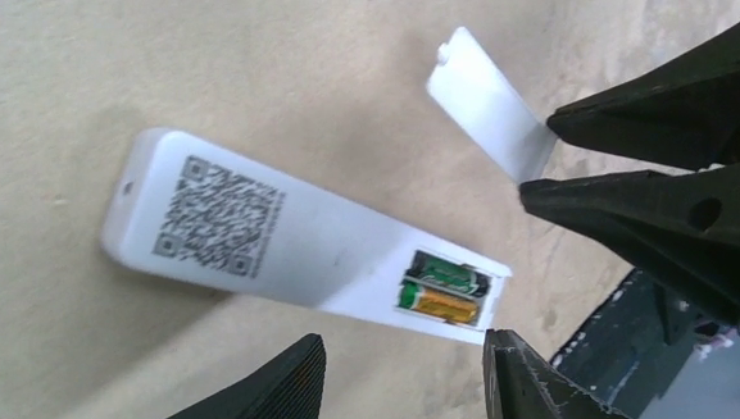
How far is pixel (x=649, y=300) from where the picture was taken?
35.8 centimeters
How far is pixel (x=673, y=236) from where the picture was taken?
14.4 centimeters
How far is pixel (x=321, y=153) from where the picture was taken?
18.8 centimeters
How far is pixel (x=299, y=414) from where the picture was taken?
11.1 centimeters
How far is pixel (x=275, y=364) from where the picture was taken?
11.6 centimeters
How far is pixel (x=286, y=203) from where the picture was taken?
15.8 centimeters
